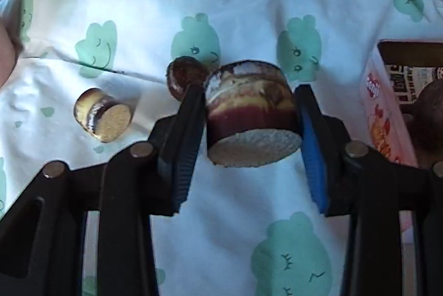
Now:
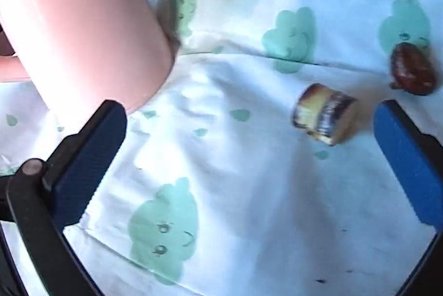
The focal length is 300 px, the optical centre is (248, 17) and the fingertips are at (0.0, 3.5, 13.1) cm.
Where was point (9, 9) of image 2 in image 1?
out of view
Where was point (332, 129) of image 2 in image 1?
[96, 127]
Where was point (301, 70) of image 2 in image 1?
[100, 76]
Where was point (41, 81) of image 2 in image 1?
out of view
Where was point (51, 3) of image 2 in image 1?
out of view
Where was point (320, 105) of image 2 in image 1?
[90, 106]
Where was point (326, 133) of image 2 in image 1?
[92, 130]
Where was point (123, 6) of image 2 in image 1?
out of view
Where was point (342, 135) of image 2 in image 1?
[116, 134]
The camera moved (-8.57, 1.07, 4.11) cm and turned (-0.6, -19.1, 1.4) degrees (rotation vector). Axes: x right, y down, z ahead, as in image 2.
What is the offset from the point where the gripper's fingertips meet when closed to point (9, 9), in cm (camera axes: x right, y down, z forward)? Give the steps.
Match in image 1: out of view, so can't triangulate
Depth by eye ≈ 17.0 cm
Right of the camera ≈ -17.9 cm
Down from the camera ≈ -0.7 cm
From the fingertips = (right, down, depth) - fingertips = (-17.9, -0.7, 17.0) - (0.0, 3.5, 13.1) = (-17.9, -4.2, 3.9) cm
If I closed now, would that point be between the fingertips? no
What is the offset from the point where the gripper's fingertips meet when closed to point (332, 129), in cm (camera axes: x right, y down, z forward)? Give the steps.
Match in image 1: (96, 127)
Lens distortion: too large to triangulate
Depth by eye ≈ 15.4 cm
Right of the camera ≈ 4.7 cm
Down from the camera ≈ 6.2 cm
From the fingertips = (right, down, depth) - fingertips = (4.7, 6.2, 15.4) - (0.0, 3.5, 13.1) = (4.7, 2.7, 2.3) cm
If I closed now, would that point be between the fingertips? no
